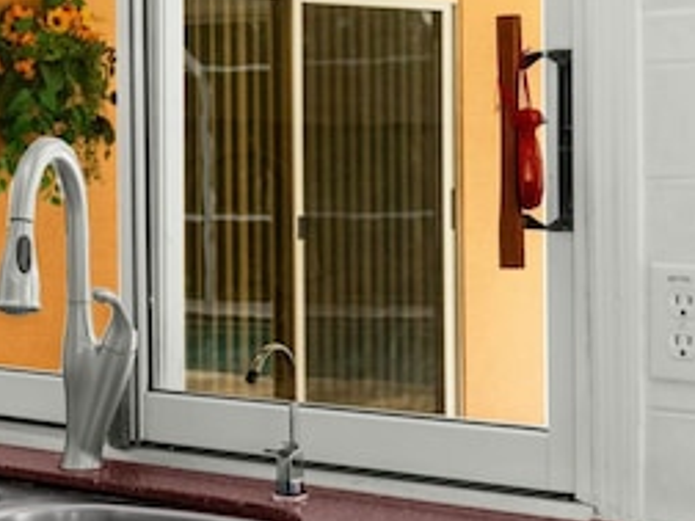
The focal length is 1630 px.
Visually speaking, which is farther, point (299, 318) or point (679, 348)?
point (299, 318)

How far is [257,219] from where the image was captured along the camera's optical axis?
2.83 m

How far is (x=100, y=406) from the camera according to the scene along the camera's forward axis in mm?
1886

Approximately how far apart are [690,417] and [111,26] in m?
1.00

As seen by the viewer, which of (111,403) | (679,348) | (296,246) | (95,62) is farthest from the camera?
(296,246)

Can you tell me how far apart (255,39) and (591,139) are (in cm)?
161

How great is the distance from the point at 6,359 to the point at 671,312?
1.13 m

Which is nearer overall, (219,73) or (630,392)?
(630,392)

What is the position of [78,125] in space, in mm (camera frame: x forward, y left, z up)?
(2378, 396, 199)

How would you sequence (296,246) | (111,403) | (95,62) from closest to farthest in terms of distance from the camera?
(111,403), (95,62), (296,246)

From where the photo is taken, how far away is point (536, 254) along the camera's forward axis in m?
1.74

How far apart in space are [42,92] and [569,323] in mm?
1051

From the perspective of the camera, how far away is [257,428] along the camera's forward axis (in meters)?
1.89

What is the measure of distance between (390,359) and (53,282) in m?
0.63

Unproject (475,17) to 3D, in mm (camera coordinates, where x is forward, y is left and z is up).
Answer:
(2161, -169, 321)

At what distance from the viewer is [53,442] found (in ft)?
6.81

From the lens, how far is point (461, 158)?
2.11 metres

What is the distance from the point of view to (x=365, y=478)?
70.4 inches

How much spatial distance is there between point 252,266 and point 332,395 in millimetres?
672

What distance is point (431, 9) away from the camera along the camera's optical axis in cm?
331

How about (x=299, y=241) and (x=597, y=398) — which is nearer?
(x=597, y=398)

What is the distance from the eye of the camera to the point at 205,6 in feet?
7.91

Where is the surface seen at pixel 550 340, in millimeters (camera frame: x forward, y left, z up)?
(1685, -205, -81)
